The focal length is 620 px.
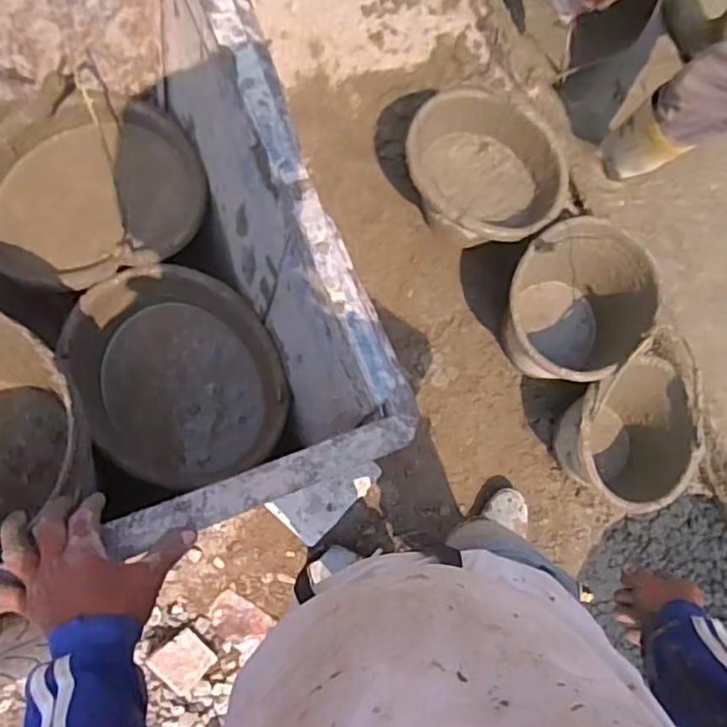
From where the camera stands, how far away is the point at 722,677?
406 mm

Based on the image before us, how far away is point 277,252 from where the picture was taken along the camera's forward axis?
76.7 cm

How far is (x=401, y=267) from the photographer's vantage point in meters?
1.373

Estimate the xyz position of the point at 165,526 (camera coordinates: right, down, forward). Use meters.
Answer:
(-0.172, 0.149, 0.548)

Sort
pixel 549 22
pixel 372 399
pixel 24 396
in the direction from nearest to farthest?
1. pixel 372 399
2. pixel 24 396
3. pixel 549 22

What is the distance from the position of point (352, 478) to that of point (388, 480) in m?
0.144

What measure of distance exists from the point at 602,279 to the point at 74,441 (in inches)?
40.43

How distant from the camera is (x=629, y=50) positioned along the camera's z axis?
5.222 ft

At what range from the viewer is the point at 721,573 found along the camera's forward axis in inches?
51.55

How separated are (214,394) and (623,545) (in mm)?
959

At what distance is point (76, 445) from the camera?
689 mm

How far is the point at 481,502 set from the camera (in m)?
1.307

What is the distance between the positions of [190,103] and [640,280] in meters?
0.831

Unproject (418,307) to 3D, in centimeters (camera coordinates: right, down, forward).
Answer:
(12.3, -10.0, 135.8)

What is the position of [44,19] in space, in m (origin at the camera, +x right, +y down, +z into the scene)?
(-0.373, -0.391, 0.876)

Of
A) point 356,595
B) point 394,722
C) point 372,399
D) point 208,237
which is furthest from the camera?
point 208,237

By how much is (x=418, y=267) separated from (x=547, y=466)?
51.3 centimetres

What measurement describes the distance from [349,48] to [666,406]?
1002 millimetres

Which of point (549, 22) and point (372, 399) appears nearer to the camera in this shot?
point (372, 399)

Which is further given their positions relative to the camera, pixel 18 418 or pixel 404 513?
pixel 404 513

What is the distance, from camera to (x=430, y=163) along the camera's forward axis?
1.296 meters

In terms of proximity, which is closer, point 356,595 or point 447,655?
point 447,655

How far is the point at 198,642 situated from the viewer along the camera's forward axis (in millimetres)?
1168
